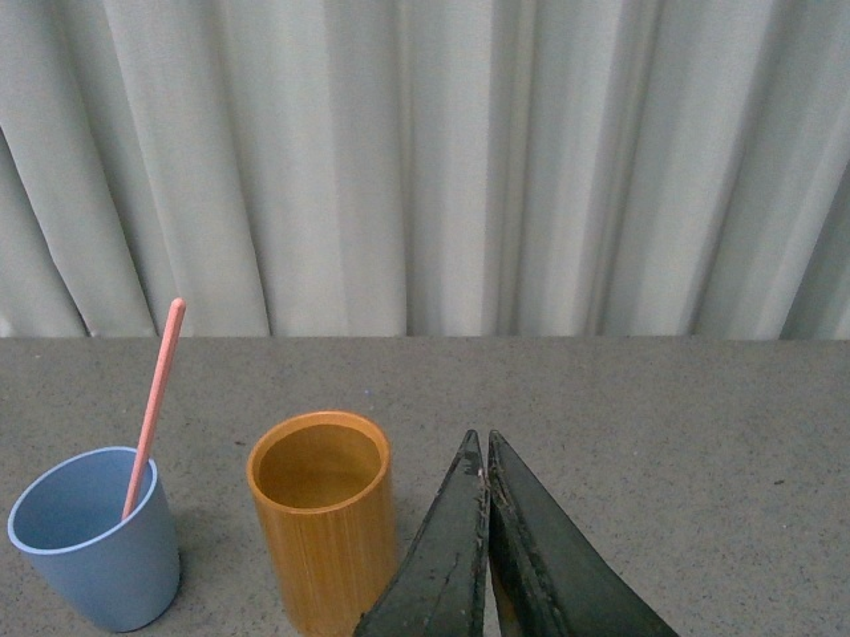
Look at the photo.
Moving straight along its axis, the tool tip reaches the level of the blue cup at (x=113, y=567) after 0.116 m.
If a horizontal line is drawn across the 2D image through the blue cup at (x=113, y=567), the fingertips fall above it.
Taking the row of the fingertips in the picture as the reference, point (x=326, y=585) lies below it.
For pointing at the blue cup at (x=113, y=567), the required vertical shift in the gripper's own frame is down.
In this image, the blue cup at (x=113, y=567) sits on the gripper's left.
